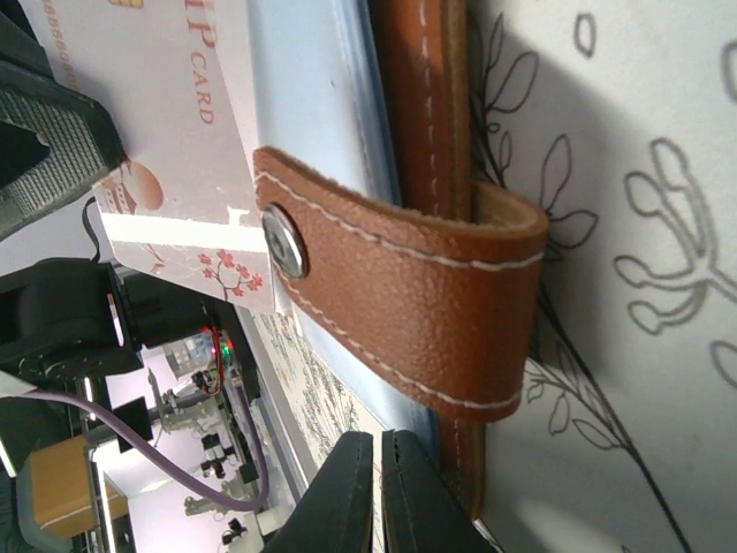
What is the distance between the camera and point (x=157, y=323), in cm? around 37.2 centimetres
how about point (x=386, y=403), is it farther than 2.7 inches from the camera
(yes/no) yes
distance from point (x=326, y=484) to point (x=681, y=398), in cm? around 4.7 centimetres
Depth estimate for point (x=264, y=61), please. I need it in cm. around 8.6 centimetres
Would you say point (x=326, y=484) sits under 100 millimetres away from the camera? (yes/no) yes
